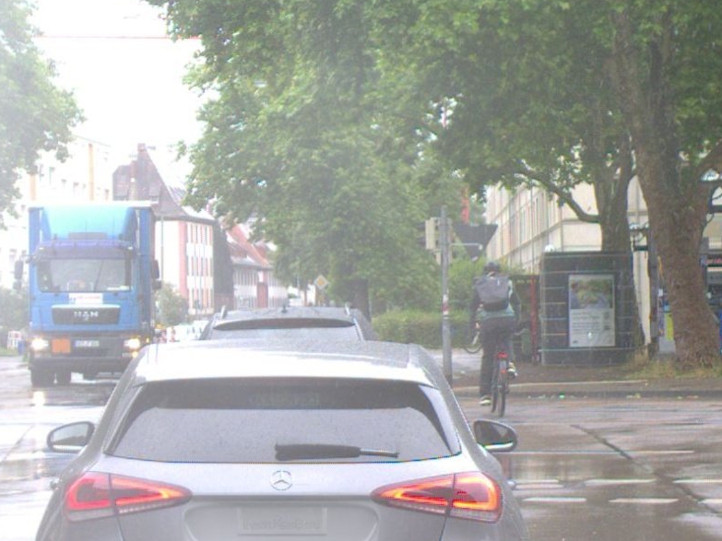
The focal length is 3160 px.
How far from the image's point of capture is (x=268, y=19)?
63502mm

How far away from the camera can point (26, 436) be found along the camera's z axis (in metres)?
10.4

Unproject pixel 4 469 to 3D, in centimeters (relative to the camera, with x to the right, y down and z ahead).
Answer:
(-119, 66, 1051)

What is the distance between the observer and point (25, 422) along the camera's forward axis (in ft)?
34.3

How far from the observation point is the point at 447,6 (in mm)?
55192

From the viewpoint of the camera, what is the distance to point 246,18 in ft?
196

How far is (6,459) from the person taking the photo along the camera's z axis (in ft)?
34.4

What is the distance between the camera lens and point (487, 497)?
10.6 metres

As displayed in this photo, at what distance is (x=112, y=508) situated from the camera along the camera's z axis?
1063 centimetres

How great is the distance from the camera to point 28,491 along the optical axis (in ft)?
34.3
